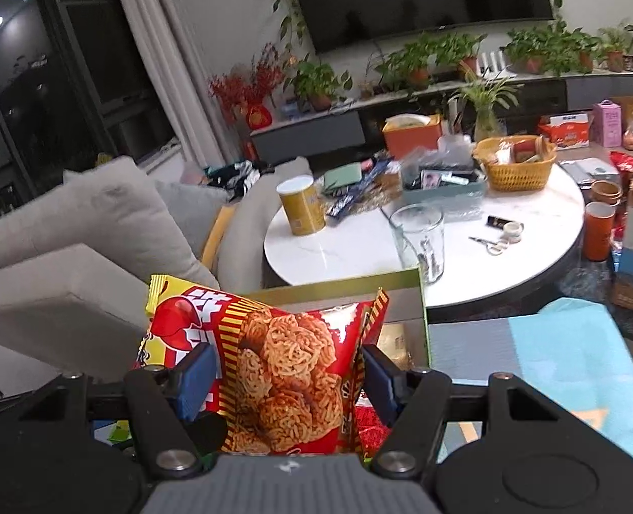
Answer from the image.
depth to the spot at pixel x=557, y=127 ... 170 cm
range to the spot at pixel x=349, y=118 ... 209 cm
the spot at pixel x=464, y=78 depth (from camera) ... 196 cm
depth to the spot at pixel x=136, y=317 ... 50 cm
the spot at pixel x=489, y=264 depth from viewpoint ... 58 cm
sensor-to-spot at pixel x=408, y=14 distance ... 184 cm
